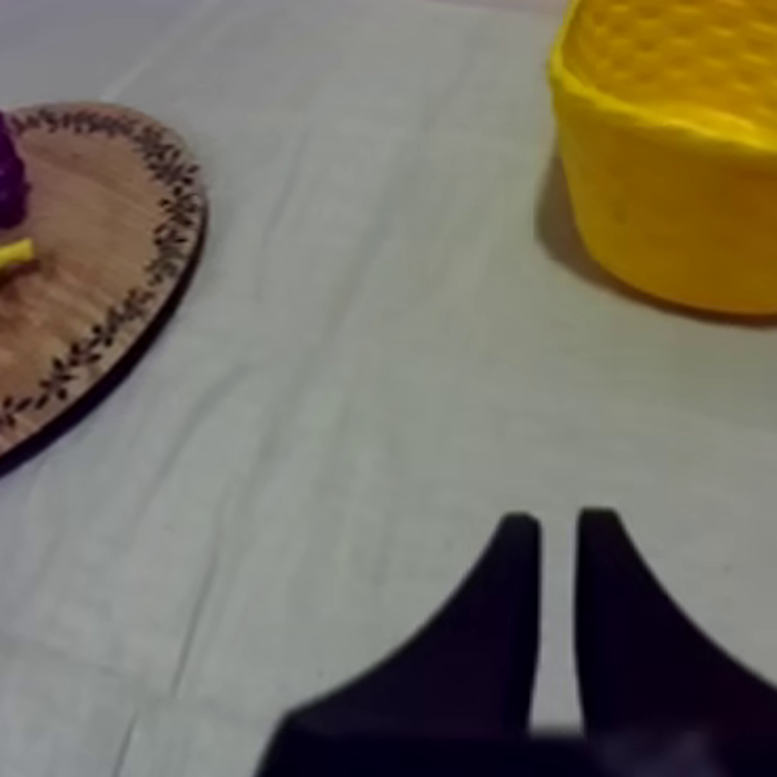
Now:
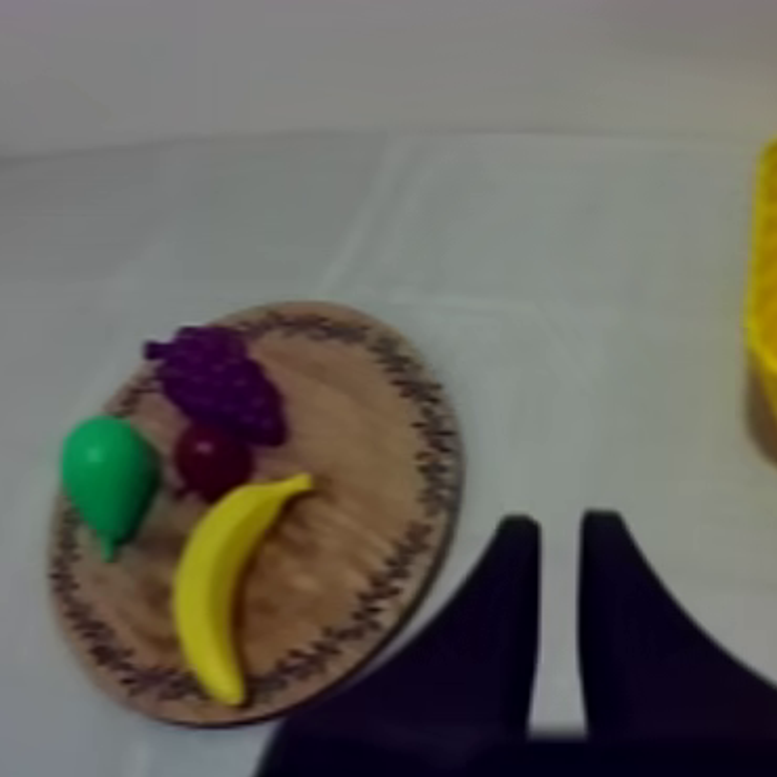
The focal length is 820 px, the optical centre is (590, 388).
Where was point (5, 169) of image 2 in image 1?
out of view
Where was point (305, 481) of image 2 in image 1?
[26, 249]
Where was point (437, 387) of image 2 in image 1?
[194, 169]
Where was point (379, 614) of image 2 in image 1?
[69, 381]
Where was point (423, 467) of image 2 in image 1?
[159, 239]
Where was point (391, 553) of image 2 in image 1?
[101, 320]
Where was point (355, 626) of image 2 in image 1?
[40, 395]
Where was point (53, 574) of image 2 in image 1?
out of view
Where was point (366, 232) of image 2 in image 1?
[158, 57]
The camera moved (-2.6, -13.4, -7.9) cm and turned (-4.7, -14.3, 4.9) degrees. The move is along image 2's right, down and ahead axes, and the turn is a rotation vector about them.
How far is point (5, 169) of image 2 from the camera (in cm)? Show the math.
Match in image 1: out of view, so can't triangulate
Depth by eye ≈ 79.0 cm
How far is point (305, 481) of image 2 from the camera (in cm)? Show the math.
Match in image 1: (26, 249)
Lens distortion: too large to triangulate
Depth by eye ≈ 46.5 cm
